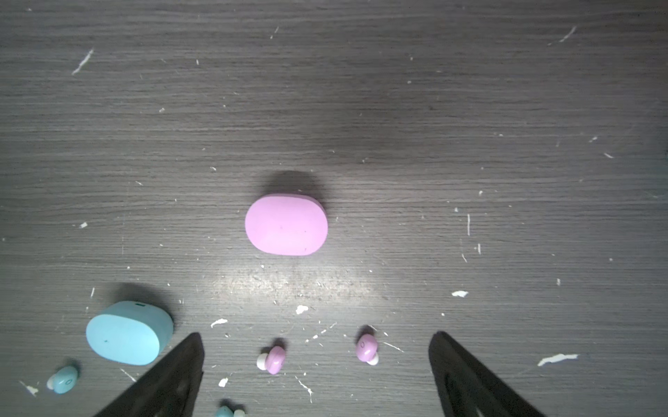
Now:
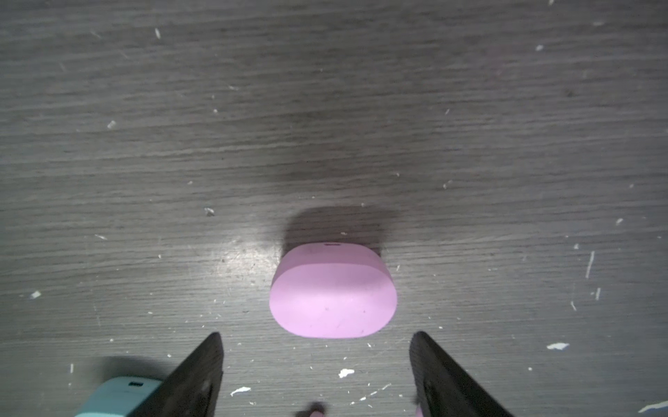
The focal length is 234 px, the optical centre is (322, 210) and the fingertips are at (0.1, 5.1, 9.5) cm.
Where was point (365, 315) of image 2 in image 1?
[306, 234]
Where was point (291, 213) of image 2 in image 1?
[265, 173]
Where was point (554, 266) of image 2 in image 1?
[443, 224]
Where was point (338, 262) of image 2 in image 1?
[290, 196]
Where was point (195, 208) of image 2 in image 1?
[204, 166]
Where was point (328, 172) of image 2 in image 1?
[290, 147]
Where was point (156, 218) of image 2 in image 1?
[178, 172]
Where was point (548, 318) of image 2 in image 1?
[448, 268]
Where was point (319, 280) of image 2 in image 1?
[276, 206]
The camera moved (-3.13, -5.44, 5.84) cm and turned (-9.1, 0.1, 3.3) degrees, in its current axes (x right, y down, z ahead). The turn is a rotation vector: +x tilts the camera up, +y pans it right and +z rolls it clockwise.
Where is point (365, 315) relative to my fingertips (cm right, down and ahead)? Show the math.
In image 1: (306, 234)
Lens distortion: small
With the camera's turn undone = (306, 234) rotated by (9.1, -0.1, -3.3) degrees = (306, 198)
Parallax in y = 198 - 315 = -117 px
Pixels from centre = 198 - 210 = -12 px
Depth = (focal length · move down - pixels from centre · move ahead) / parallax = (234 · (-5.44) - (-12) · 5.84) / (-117) = (-1272.96 - (-70.08)) / (-117) = -1202.88 / (-117) = 10.3 cm
Right of the camera ≈ 1.9 cm
Down from the camera ≈ 4.3 cm
Offset = (right, down, depth) - fingertips = (1.9, 4.3, 10.3) - (0.1, 5.1, 9.5) = (1.8, -0.8, 0.8) cm
Between the fingers? maybe
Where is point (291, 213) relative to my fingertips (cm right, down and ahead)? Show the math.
In image 1: (265, 173)
Lens distortion: small
With the camera's turn undone = (265, 173) rotated by (9.1, -0.1, -3.3) degrees = (259, 137)
Parallax in y = 137 - 213 = -76 px
Pixels from centre = 137 - 210 = -73 px
Depth = (focal length · move down - pixels from centre · move ahead) / parallax = (234 · (-5.44) - (-73) · 5.84) / (-76) = (-1272.96 - (-426.32)) / (-76) = -846.64 / (-76) = 11.1 cm
Right of the camera = (x - centre x) · depth / focal length = (291 - 322) · 11.1 / 234 = -1.5 cm
Down from the camera = (y - centre y) · depth / focal length = (213 - 210) · 11.1 / 234 = 0.1 cm
Offset = (right, down, depth) - fingertips = (-1.5, 0.1, 11.1) - (0.1, 5.1, 9.5) = (-1.6, -5.0, 1.6) cm
Between the fingers? no
